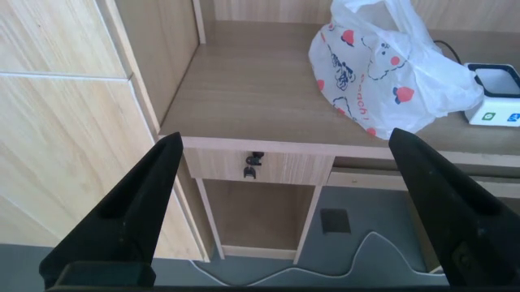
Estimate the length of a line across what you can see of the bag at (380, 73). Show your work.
True size ≈ 17.0 cm
Endpoints: (339, 110), (427, 32)
Size in pixels = √((427 - 339)² + (110 - 32)²) = 118 px
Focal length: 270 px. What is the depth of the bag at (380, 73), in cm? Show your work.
Depth = focal length × true size / size in pixels = 270 × 17.0 / 118 = 38.9 cm
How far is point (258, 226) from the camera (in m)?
0.94
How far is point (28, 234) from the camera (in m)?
0.83
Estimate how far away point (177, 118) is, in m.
0.48
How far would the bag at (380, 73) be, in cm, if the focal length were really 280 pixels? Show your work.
Depth = focal length × true size / size in pixels = 280 × 17.0 / 118 = 40.3 cm
